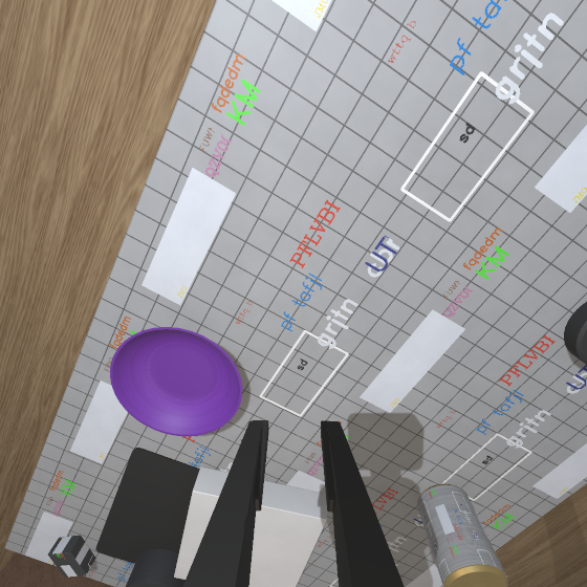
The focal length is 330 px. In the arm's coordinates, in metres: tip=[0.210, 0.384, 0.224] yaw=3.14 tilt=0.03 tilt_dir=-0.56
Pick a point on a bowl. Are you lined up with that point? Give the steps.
Bowl: at (176, 382)
Where the gripper would land: (301, 244)
Error right in the picture ~ -0.158 m
Error up in the picture ~ -0.179 m
Picture right, in the arm's axes = (cos(yaw), sin(yaw)) = (cos(3.14), sin(3.14)) = (-1.000, 0.002)
Picture up, in the arm's axes = (-sin(yaw), cos(yaw)) = (-0.002, -1.000)
Move = error right * picture right + error up * picture up = -0.158 * (-1.000, 0.002) + (-0.179) * (-0.002, -1.000) = (0.158, 0.179) m
Target = tip + move = (0.210, 0.384) + (0.158, 0.179) = (0.368, 0.563) m
Length of the move = sqrt(0.158**2 + 0.179**2) = 0.239 m
Lined up (within 0.02 m)? 0.239 >= 0.02, so no
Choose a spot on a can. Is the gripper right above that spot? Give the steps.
Can: at (458, 539)
Where the gripper would land: (301, 244)
Error right in the picture ~ 0.199 m
Error up in the picture ~ -0.351 m
Picture right, in the arm's axes = (cos(yaw), sin(yaw)) = (cos(3.14), sin(3.14)) = (-1.000, 0.002)
Picture up, in the arm's axes = (-sin(yaw), cos(yaw)) = (-0.002, -1.000)
Move = error right * picture right + error up * picture up = 0.199 * (-1.000, 0.002) + (-0.351) * (-0.002, -1.000) = (-0.198, 0.351) m
Target = tip + move = (0.210, 0.384) + (-0.198, 0.351) = (0.012, 0.735) m
Length of the move = sqrt((-0.198)**2 + 0.351**2) = 0.403 m
Lined up (within 0.02 m)? 0.403 >= 0.02, so no
